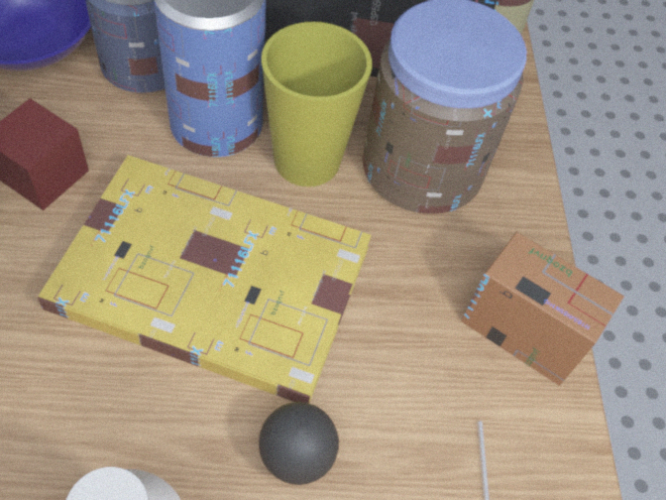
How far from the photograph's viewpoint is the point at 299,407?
40.8cm

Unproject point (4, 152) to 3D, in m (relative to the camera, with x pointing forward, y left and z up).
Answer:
(0.474, 0.203, 0.060)

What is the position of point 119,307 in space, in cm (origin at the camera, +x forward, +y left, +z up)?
(45.5, 12.6, -3.4)

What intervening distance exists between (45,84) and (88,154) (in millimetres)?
76

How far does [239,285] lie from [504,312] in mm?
157

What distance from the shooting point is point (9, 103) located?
1.807ft

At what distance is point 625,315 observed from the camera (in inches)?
55.44

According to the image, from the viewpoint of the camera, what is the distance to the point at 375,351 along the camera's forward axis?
1.546 ft

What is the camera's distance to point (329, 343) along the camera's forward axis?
455 mm

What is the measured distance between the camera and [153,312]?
1.493 ft

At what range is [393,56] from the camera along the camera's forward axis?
0.448 meters

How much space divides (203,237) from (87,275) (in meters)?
0.074

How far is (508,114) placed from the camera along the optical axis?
468 millimetres

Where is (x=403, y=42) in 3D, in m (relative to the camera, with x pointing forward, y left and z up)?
(0.449, -0.040, 0.119)

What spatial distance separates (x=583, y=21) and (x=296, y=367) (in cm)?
162.0

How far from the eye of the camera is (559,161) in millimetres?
1592
